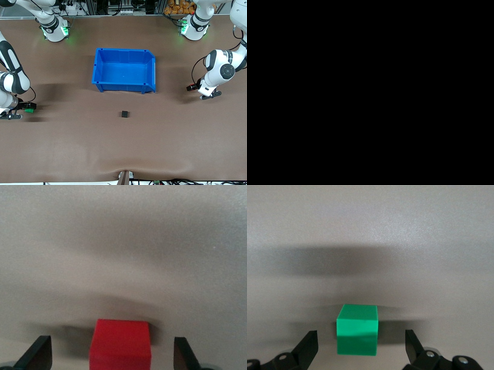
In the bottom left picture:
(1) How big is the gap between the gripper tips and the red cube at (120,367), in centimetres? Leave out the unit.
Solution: 3.5
